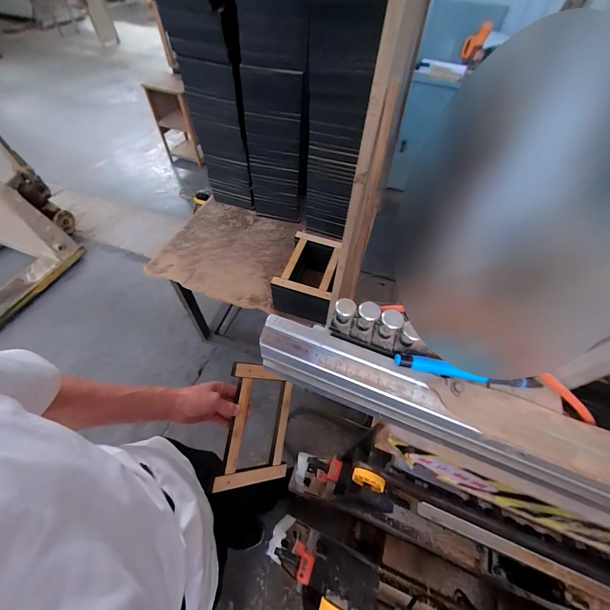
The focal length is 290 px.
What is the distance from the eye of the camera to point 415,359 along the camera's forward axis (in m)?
0.253

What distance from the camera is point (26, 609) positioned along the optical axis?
141 mm

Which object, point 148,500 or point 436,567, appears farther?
point 436,567

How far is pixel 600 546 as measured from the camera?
0.353m

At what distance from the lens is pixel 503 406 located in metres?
0.243

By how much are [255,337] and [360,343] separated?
1.509 m

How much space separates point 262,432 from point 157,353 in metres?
1.056

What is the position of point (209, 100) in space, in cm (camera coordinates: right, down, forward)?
(-34.9, -74.6, 104.2)

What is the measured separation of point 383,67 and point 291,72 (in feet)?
2.169

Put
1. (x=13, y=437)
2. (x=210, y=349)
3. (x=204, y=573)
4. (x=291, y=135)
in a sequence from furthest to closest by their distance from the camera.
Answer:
1. (x=210, y=349)
2. (x=291, y=135)
3. (x=204, y=573)
4. (x=13, y=437)

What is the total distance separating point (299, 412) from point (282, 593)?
0.672 metres

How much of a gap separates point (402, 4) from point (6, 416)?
52.2cm

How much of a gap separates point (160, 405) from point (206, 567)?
9.62 inches

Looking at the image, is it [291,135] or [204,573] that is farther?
[291,135]

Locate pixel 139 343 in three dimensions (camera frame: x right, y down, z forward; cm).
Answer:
(-119.0, 27.9, 205.5)

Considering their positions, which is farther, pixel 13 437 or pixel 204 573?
pixel 204 573

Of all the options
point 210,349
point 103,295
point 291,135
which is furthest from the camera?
point 103,295

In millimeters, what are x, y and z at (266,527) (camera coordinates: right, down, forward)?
(-155, 897, 1153)

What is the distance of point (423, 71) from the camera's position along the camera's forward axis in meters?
2.017

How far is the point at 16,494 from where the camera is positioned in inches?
6.79

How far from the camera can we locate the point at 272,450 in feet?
2.130

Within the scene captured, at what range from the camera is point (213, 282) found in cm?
104.7

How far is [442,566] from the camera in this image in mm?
1187
